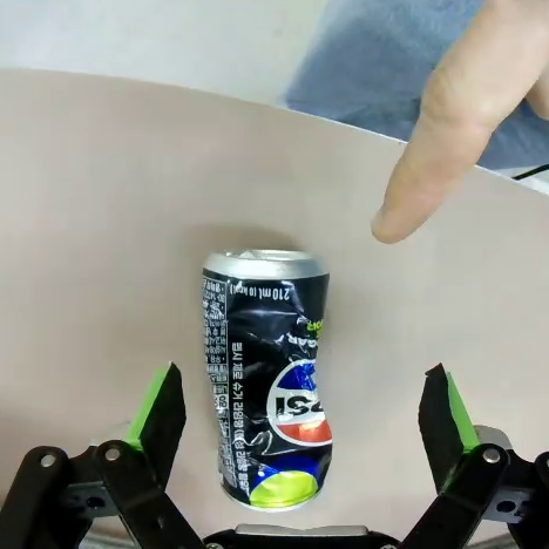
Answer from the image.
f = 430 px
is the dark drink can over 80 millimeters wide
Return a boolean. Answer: False
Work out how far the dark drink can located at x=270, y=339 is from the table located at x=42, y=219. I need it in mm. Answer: About 119 millimeters.
